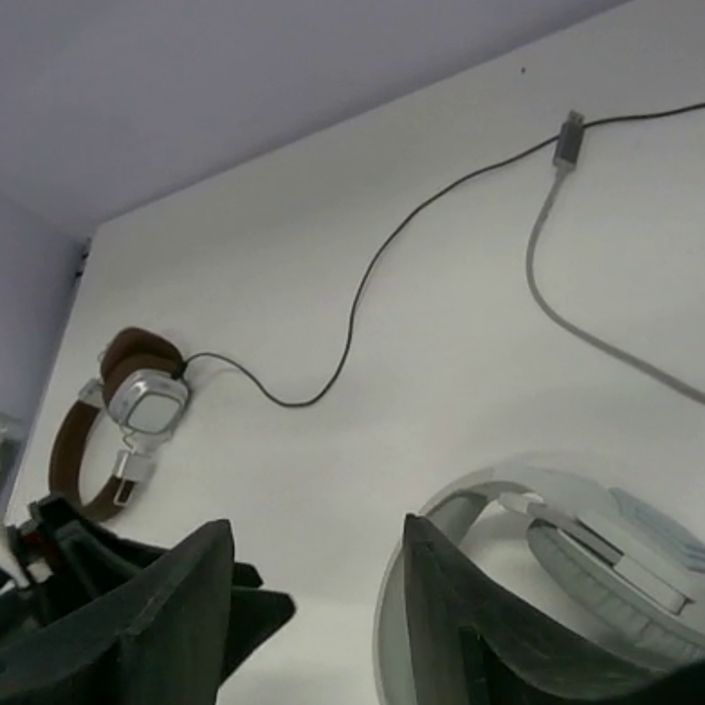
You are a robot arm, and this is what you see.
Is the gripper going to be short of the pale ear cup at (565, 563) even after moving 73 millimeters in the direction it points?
yes
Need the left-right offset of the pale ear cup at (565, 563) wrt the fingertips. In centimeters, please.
right 11.3 centimeters
